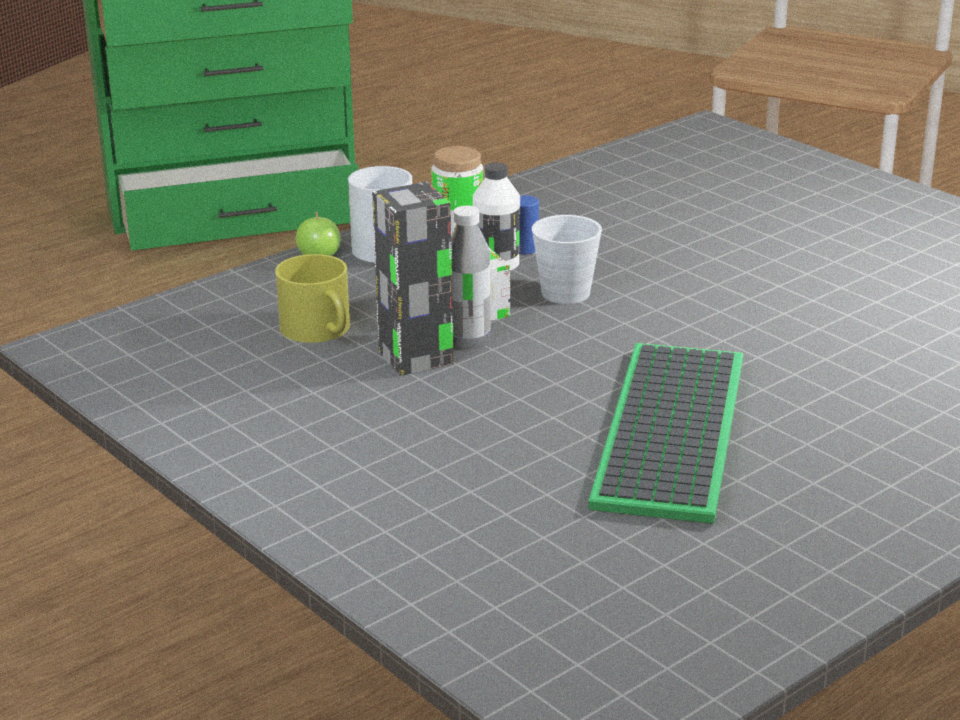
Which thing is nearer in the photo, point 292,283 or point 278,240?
point 292,283

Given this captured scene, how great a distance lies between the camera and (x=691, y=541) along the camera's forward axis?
1.704 meters

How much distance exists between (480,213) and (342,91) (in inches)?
74.82

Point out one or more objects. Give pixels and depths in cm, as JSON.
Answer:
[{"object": "box", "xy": [413, 277], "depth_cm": 196.2}]

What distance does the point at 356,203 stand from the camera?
89.43 inches

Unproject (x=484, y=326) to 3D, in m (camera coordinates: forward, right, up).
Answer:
(2.068, 0.005, 0.041)

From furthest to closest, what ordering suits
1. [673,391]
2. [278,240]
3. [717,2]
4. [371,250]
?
[717,2] → [278,240] → [371,250] → [673,391]

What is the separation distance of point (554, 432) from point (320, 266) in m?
0.423

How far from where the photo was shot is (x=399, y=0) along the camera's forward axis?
5.679 m

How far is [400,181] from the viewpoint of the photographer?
7.613ft

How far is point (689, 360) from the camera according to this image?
6.584 ft

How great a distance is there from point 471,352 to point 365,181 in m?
0.379

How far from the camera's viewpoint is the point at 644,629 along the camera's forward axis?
157.7cm

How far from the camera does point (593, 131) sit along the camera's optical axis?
465.0 centimetres

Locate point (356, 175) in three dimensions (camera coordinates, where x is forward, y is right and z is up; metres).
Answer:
(2.307, -0.168, 0.252)

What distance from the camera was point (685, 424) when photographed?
6.152 feet

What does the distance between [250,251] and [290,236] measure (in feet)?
0.395

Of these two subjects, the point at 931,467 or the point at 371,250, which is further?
the point at 371,250
